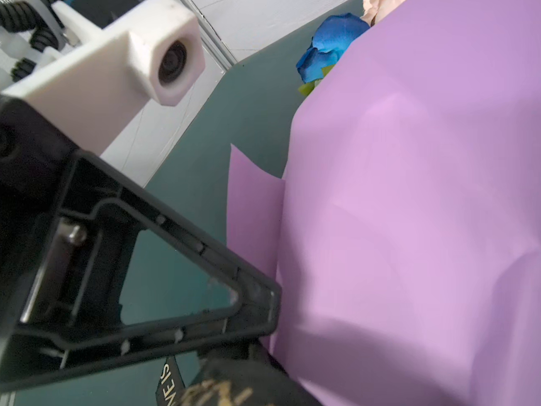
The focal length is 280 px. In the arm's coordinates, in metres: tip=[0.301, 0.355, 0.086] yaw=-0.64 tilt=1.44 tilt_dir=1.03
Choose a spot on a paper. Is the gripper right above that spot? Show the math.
Paper: pixel (453, 247)
Spot straight below the gripper: (234, 359)
Offset right in the picture ≈ 0.072 m
Offset up in the picture ≈ 0.007 m
Picture right, in the arm's axes = (cos(yaw), sin(yaw)) = (cos(-0.64), sin(-0.64)) = (0.802, -0.597)
Picture up, in the arm's axes = (-sin(yaw), cos(yaw)) = (0.597, 0.802)
Move = offset right × picture right + offset up × picture up = 0.072 × (0.802, -0.597) + 0.007 × (0.597, 0.802) = (0.062, -0.037) m
Goal = tip + move = (0.301, 0.355) + (0.062, -0.037) = (0.363, 0.318) m
Distance to move = √(0.062² + (-0.037)²) = 0.072 m
Lined up (within 0.02 m)? 0.072 ≥ 0.02, so no
